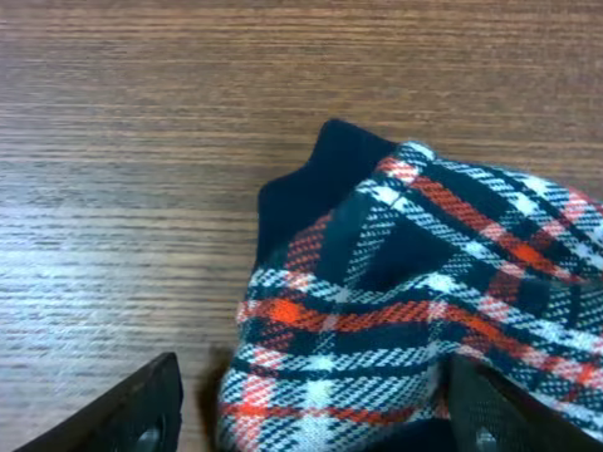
dist the spot at (309, 168) to the spot at (79, 205)? Report lengths in centimeters. No need to be exact. Just the number.
7
Please compute the straight-line distance between the spot at (341, 260) and the spot at (212, 337). Report lengths in centimeters. No need to be exact. Just the number.
4
How far is the spot at (592, 239) from me, looking through this camera? Report lengths in centimeters. No need to be exact. Just the number.
10
Depth estimate for the spot at (341, 260), please. Report lengths in centimeters. No need to be exact. Just the number.
10
Estimate how far from the lens the spot at (528, 339) is. Report lengths in centimeters. No need to be exact. Just the number.
10
How far off is the spot at (165, 52) from whoever took this picture? Report lengths in centimeters. No need to be exact. Just the number.
13
The spot at (79, 205) — depth? Report lengths in centimeters. No need to be exact. Just the number.
12
So how far is the spot at (165, 52) from the spot at (528, 339)? Report lengths in centimeters. No need to be exact. Just the number.
13
